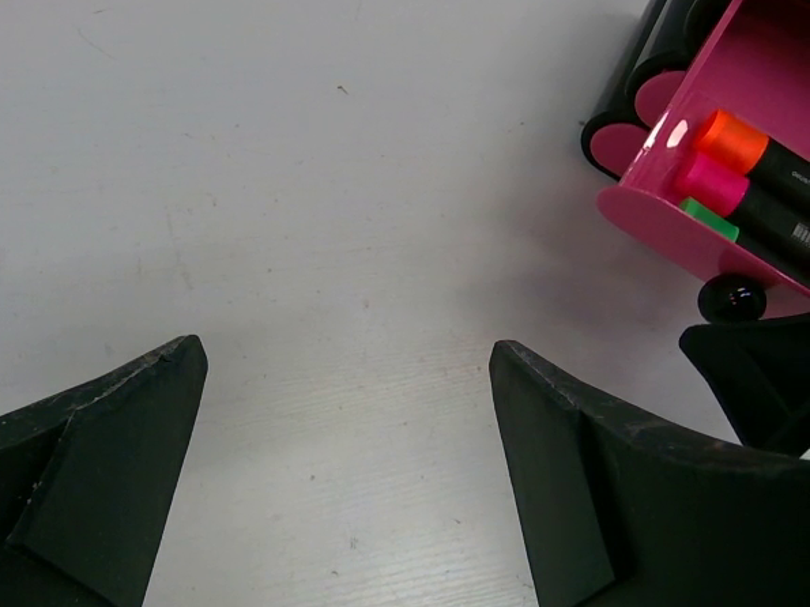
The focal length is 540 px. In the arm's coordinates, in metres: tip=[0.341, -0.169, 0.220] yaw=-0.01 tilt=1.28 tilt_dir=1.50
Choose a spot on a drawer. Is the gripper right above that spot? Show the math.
Drawer: pixel (660, 218)
Going straight down, the gripper lands at: (295, 438)
Error right in the image ≈ 0.174 m
Error up in the image ≈ 0.099 m
Image right, in the arm's axes = (cos(yaw), sin(yaw)) = (cos(-0.01), sin(-0.01)) = (1.000, -0.010)
Image up, in the arm's axes = (-sin(yaw), cos(yaw)) = (0.010, 1.000)
Move = error right × image right + error up × image up = 0.174 × (1.000, -0.010) + 0.099 × (0.010, 1.000) = (0.175, 0.097) m
Target = tip + move = (0.341, -0.169) + (0.175, 0.097) = (0.516, -0.072) m
Length of the move = √(0.175² + 0.097²) = 0.200 m
Lined up (within 0.02 m)? 0.200 ≥ 0.02, so no
